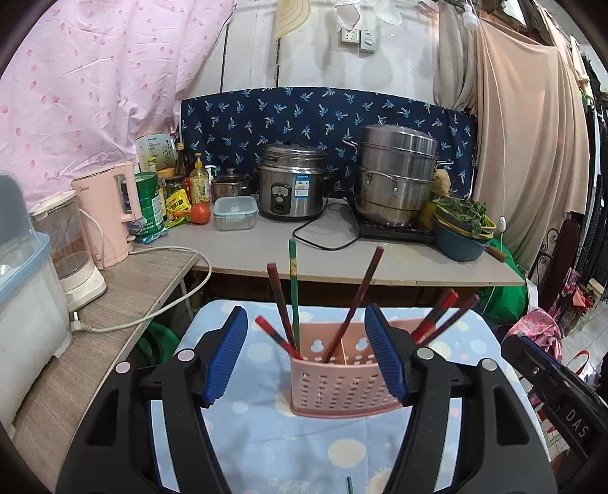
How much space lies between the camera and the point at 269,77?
90.2 cm

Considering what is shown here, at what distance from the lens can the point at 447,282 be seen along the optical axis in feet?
1.804

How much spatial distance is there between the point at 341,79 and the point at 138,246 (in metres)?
1.087

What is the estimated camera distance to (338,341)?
268mm

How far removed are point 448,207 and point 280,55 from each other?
100.8 centimetres

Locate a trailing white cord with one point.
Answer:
(143,320)

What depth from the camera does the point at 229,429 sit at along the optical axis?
240 mm

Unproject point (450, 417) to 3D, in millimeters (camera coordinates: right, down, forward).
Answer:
(231, 271, 240)

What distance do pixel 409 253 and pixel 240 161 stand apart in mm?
844

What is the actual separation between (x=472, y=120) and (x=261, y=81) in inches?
41.44

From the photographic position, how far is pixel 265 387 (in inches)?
12.41

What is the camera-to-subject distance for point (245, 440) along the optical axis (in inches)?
8.99

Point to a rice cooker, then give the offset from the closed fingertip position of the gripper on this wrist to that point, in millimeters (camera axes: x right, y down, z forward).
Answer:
[293, 182], offset (-38, -244, 619)

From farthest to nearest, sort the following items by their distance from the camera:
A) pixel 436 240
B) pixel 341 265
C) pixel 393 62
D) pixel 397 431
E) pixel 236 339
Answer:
pixel 393 62 → pixel 436 240 → pixel 341 265 → pixel 397 431 → pixel 236 339

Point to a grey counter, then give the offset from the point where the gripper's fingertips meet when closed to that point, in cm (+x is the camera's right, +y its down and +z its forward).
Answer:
(266, 255), offset (-10.2, -1.2, 48.8)

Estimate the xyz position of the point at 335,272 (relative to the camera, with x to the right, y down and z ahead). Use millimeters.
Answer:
(75, 63, 562)

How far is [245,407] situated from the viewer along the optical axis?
0.914 feet

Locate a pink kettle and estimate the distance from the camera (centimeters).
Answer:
(110, 213), 42.4 centimeters

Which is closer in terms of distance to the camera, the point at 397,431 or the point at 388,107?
the point at 397,431

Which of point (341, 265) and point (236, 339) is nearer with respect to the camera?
point (236, 339)

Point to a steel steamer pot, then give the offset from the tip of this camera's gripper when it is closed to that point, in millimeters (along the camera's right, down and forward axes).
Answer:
(397, 175), offset (280, -249, 514)

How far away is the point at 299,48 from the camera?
82.8 cm

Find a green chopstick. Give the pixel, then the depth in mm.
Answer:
(293,281), 254 mm
